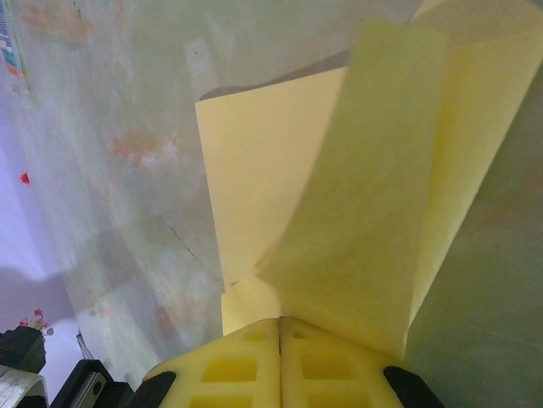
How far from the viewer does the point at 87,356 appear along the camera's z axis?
0.594 metres

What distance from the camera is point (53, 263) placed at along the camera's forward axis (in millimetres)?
629

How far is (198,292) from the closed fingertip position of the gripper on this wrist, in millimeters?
53

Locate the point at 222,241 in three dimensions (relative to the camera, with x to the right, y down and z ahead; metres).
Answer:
(-0.017, 0.012, 0.109)

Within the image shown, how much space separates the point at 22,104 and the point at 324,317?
43.2cm

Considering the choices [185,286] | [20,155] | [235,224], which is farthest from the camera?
[20,155]

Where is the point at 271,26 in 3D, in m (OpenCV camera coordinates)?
(0.000, -0.037, 0.069)

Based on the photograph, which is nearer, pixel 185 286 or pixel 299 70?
pixel 299 70

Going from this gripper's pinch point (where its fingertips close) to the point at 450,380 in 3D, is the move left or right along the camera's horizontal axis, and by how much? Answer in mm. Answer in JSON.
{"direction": "right", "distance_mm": 31}

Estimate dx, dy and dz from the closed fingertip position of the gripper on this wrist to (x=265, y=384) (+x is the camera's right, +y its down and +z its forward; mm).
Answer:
(-3, -4, -34)

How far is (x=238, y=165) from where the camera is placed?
91 millimetres

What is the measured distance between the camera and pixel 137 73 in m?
0.124

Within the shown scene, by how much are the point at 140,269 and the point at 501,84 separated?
190mm

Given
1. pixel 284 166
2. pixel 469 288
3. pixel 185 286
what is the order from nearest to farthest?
pixel 469 288 → pixel 284 166 → pixel 185 286

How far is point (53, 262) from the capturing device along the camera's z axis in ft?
2.065

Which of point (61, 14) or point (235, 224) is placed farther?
point (61, 14)

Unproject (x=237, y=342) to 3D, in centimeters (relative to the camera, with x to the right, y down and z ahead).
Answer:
(-0.8, 3.1, 7.5)

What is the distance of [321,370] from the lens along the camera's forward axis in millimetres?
72

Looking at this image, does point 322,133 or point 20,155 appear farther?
point 20,155

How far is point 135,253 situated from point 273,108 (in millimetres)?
147

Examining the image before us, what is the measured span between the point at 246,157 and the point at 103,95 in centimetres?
11.0

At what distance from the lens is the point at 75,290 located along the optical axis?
18.18 inches

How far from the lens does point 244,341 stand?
0.076m

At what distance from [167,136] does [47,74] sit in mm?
184

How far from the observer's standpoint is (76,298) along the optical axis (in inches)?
19.01

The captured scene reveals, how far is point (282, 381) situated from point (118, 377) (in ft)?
1.332

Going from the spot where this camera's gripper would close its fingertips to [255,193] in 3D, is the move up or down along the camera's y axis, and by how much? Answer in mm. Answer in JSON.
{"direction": "up", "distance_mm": 39}
